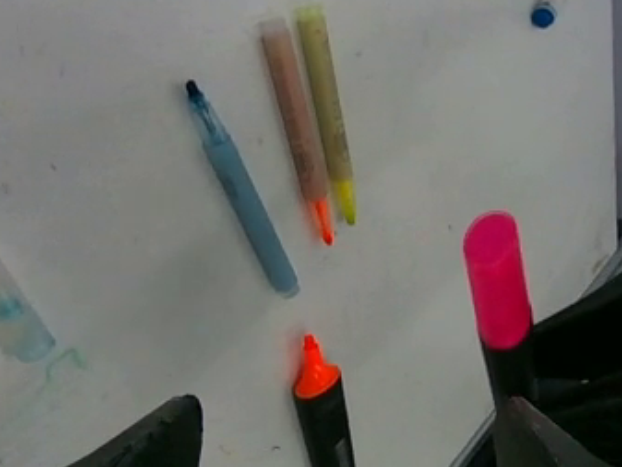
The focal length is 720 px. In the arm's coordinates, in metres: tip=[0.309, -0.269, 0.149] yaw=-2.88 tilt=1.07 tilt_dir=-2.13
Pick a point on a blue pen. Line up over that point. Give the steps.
Blue pen: at (220, 146)
Going straight down, the gripper lands at: (10, 301)
Gap right in the image ≈ 0.083 m
Gap up in the image ≈ 0.048 m
Image right, in the arm's axes = (cos(yaw), sin(yaw)) = (cos(-2.88), sin(-2.88)) = (-0.966, -0.259)
Image up, in the arm's axes = (-sin(yaw), cos(yaw)) = (0.259, -0.966)
Move = gap right × image right + gap up × image up = 0.083 × (-0.966, -0.259) + 0.048 × (0.259, -0.966) = (-0.068, -0.068) m
Goal = tip + move = (0.309, -0.269) + (-0.068, -0.068) = (0.241, -0.337) m
Distance to move = √((-0.068)² + (-0.068)²) = 0.096 m
Lined up already (within 0.02 m)? 0.096 ≥ 0.02, so no
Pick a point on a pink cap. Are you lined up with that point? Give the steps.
Pink cap: at (490, 239)
Going straight down, the gripper lands at: (10, 301)
Gap right in the image ≈ 0.071 m
Gap up in the image ≈ 0.025 m
Image right, in the arm's axes = (cos(yaw), sin(yaw)) = (cos(-2.88), sin(-2.88)) = (-0.966, -0.259)
Image up, in the arm's axes = (-sin(yaw), cos(yaw)) = (0.259, -0.966)
Move = gap right × image right + gap up × image up = 0.071 × (-0.966, -0.259) + 0.025 × (0.259, -0.966) = (-0.062, -0.043) m
Goal = tip + move = (0.309, -0.269) + (-0.062, -0.043) = (0.247, -0.312) m
Distance to move = √((-0.062)² + (-0.043)²) = 0.075 m
Lined up (within 0.02 m)? 0.075 ≥ 0.02, so no
